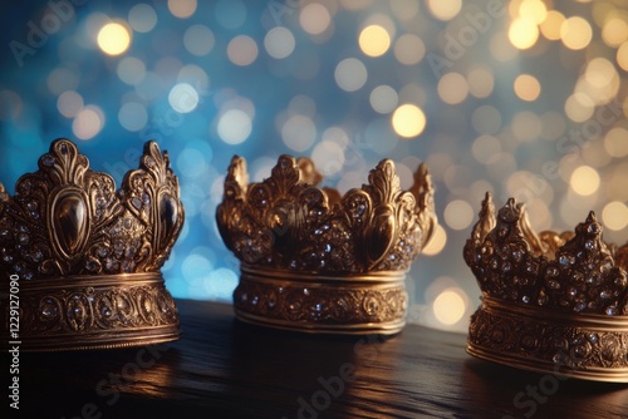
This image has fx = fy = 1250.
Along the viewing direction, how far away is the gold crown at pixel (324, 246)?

~101.1 centimetres

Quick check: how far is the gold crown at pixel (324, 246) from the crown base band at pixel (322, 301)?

~4.6 centimetres

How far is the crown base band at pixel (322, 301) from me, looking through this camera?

~102.0 centimetres

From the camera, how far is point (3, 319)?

~88.0 centimetres

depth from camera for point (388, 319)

~104.6 centimetres

